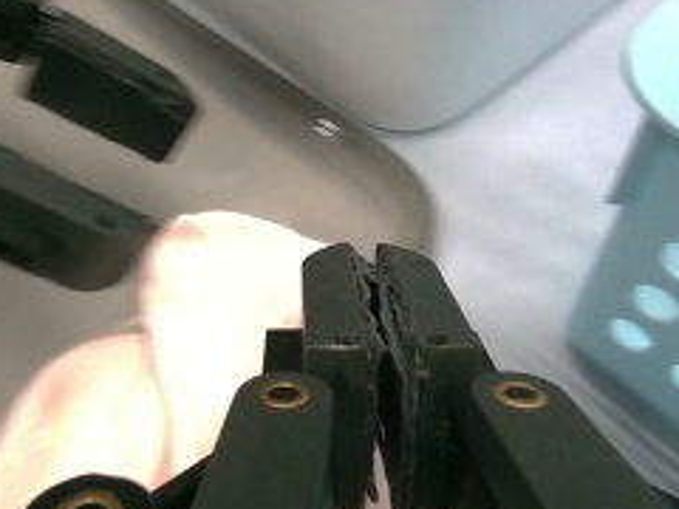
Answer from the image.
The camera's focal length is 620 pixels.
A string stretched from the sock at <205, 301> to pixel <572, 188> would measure 12cm.
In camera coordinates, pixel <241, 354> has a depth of 12cm.
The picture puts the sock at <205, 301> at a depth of 12cm.
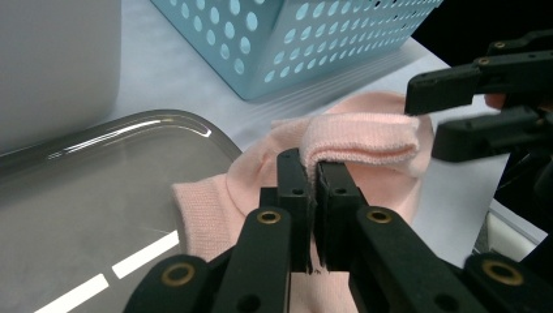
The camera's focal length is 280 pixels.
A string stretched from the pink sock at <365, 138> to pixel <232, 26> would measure 11cm.
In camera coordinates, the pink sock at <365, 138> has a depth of 10cm.
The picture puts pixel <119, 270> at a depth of 11cm.
